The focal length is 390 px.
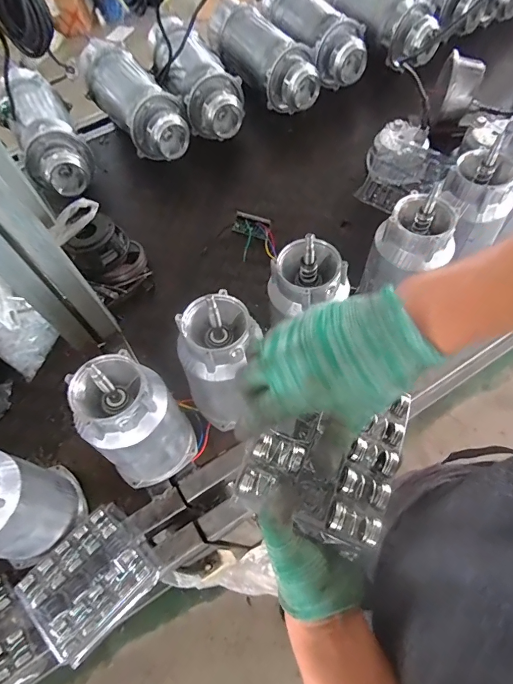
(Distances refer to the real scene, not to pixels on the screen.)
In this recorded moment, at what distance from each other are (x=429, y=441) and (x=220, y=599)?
91.7cm

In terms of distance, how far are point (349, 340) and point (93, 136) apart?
1089 millimetres

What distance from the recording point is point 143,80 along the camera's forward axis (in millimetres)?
973

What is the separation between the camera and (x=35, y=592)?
1.724ft

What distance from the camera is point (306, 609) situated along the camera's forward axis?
0.290m

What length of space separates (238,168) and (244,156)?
4.9 centimetres

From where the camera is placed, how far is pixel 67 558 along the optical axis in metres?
0.540

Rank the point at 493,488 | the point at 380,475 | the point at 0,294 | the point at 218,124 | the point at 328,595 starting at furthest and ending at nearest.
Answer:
the point at 218,124
the point at 0,294
the point at 380,475
the point at 328,595
the point at 493,488

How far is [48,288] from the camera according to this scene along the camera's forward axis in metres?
0.605

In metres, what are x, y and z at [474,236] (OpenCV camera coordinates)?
(0.362, -0.172, 0.644)

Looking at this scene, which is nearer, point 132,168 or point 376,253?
point 376,253

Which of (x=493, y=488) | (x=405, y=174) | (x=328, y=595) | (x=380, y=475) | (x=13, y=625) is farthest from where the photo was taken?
(x=405, y=174)

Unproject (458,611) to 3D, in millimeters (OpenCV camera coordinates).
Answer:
(142, 189, 254)

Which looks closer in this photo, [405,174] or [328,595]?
[328,595]

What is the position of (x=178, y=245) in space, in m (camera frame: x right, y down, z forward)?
(-0.165, -0.204, 0.852)

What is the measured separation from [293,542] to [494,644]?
138mm

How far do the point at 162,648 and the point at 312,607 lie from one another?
1.123 metres

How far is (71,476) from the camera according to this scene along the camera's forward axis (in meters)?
0.624

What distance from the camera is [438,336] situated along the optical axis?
0.268 m

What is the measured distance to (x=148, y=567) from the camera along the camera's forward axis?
0.535 m

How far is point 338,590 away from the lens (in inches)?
11.77

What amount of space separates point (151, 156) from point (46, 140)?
0.223m

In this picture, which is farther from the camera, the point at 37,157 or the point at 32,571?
the point at 37,157
